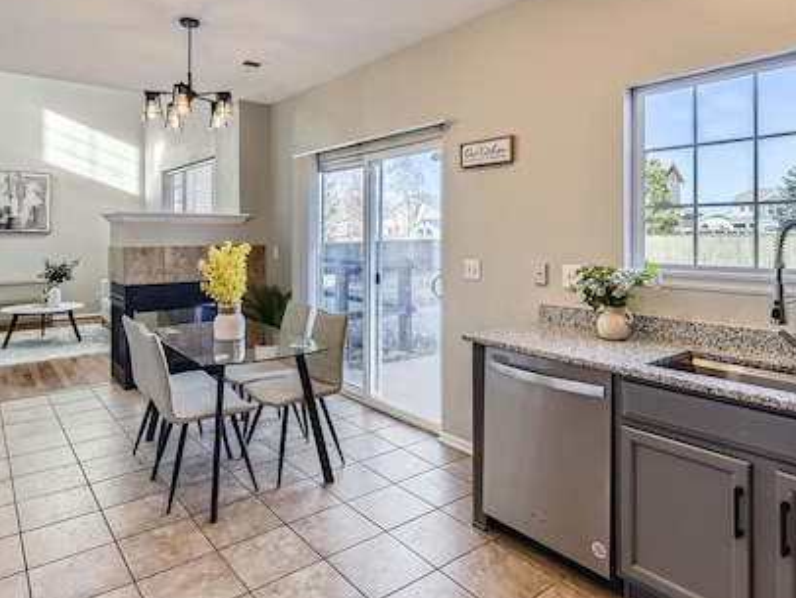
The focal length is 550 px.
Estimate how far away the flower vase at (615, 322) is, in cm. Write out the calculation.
Endpoints: (594, 324), (632, 324)
Actual size ≈ 16.2 cm
Apparent size = 632 - 594 = 38 px
Depth = focal length · actual size / apparent size = 550 · 16.2 / 38 = 234.5 cm
